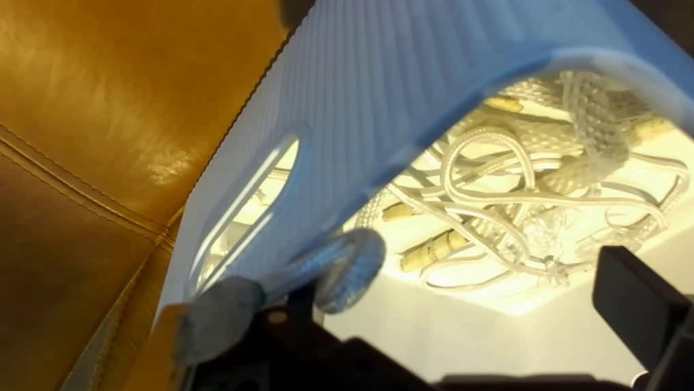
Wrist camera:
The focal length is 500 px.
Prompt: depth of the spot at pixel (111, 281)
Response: 32.3cm

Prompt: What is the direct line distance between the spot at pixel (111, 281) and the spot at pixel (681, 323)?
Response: 31.0cm

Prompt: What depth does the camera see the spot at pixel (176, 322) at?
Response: 11.2cm

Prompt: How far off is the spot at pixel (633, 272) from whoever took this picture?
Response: 13.5cm

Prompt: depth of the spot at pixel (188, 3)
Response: 27.0cm

